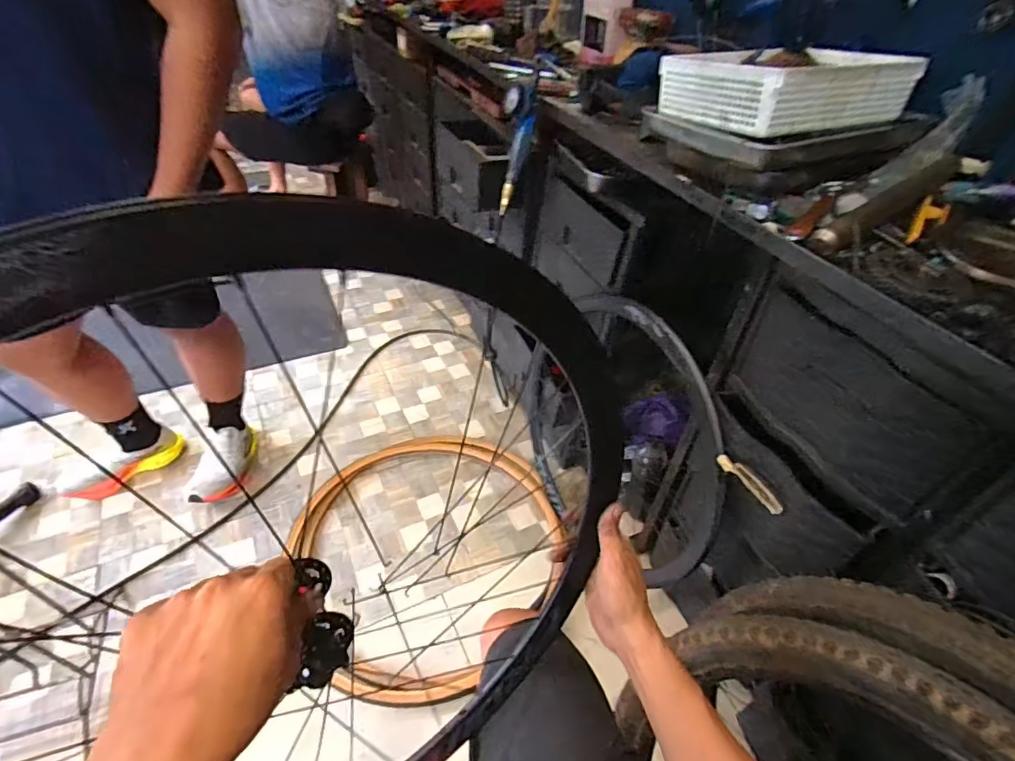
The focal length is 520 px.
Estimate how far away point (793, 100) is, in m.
0.790
